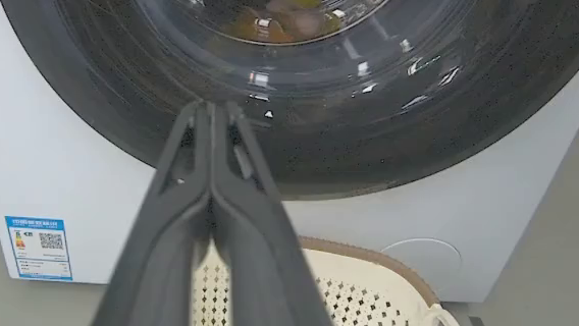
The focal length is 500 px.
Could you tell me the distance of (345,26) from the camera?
47.9cm

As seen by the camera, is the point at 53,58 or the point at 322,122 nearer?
the point at 53,58

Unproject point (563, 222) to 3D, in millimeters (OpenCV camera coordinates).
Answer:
(446, 94, 905)

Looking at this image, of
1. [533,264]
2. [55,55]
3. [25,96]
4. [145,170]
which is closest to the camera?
[55,55]

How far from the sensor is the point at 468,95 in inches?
17.99

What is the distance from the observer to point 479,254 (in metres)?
0.651

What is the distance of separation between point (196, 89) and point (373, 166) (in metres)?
0.180

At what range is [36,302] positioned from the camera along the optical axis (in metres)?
0.641

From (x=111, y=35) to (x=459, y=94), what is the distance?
30.8cm

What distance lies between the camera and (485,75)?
447 millimetres

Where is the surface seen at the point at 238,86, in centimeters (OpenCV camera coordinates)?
(-5.0, -7.4, 48.2)

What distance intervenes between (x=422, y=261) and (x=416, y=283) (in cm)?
9.1

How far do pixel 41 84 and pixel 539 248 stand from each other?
2.520 ft

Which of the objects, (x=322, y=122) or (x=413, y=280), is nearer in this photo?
(x=322, y=122)

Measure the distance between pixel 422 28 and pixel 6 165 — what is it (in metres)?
0.446

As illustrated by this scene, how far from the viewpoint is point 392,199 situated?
581 millimetres

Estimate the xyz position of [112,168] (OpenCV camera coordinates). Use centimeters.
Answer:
(-18.9, 0.8, 52.1)

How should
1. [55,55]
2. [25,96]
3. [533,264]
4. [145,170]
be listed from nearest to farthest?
[55,55] < [25,96] < [145,170] < [533,264]

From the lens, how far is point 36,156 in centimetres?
50.1

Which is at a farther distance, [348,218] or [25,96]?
[348,218]

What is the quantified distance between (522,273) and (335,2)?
546mm

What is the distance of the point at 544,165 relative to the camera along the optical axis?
0.566 m

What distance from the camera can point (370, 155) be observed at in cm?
48.1
